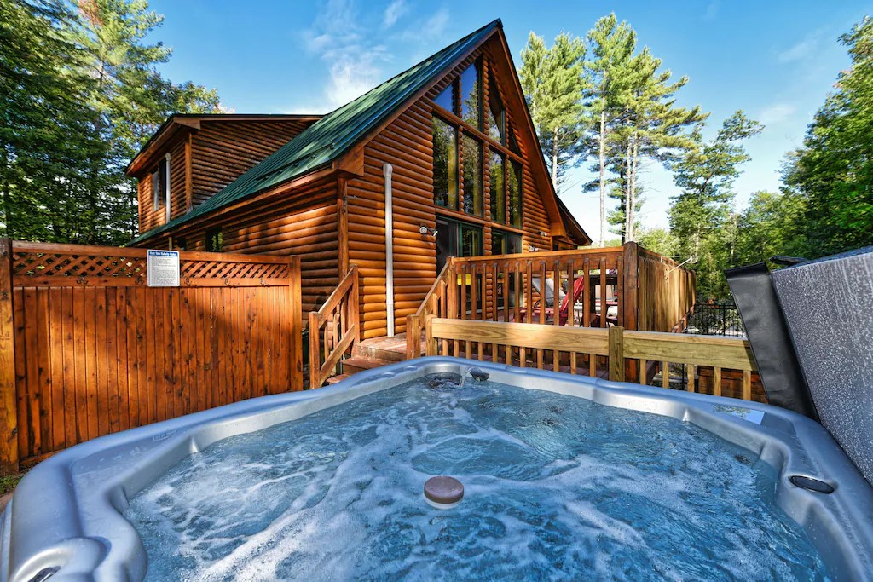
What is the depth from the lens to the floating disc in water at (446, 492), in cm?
147.0
